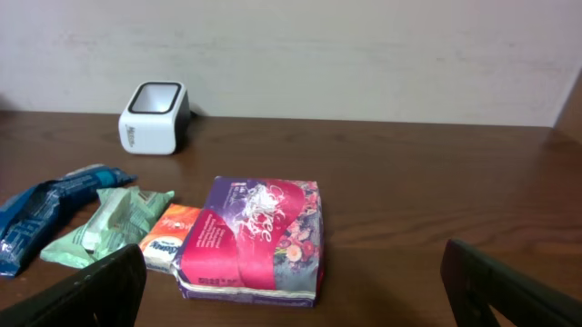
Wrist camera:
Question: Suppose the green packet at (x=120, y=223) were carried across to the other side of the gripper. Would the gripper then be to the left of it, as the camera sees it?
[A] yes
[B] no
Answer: A

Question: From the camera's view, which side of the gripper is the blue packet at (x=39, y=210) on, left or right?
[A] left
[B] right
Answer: A

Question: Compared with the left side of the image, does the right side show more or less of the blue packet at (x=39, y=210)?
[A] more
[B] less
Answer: B

